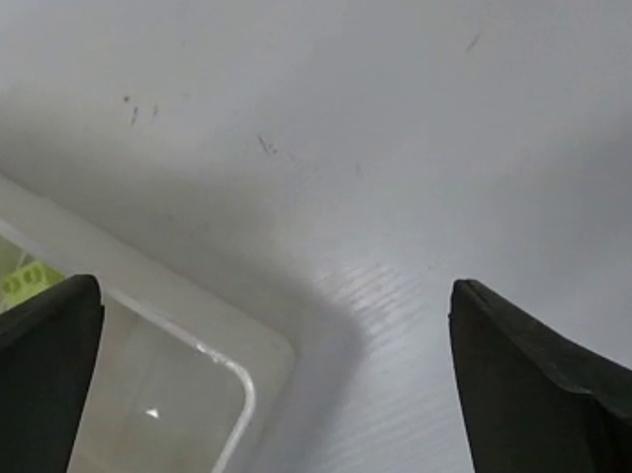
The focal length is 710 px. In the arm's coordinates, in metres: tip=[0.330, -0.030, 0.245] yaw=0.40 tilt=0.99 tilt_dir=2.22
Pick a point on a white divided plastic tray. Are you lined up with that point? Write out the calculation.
White divided plastic tray: pixel (188, 372)
Where the gripper would land if it went straight down: (449, 273)
Offset right in the picture ~ -0.147 m
Offset up in the picture ~ -0.057 m
Picture right, in the arm's axes = (cos(yaw), sin(yaw)) = (cos(0.40), sin(0.40)) = (0.921, 0.389)
Picture up, in the arm's axes = (-sin(yaw), cos(yaw)) = (-0.389, 0.921)
Move = offset right * picture right + offset up * picture up = -0.147 * (0.921, 0.389) + (-0.057) * (-0.389, 0.921) = (-0.113, -0.110) m
Goal = tip + move = (0.330, -0.030) + (-0.113, -0.110) = (0.217, -0.140) m
Distance to move = sqrt((-0.113)**2 + (-0.110)**2) = 0.158 m
Lined up (within 0.02 m)? 0.158 >= 0.02, so no
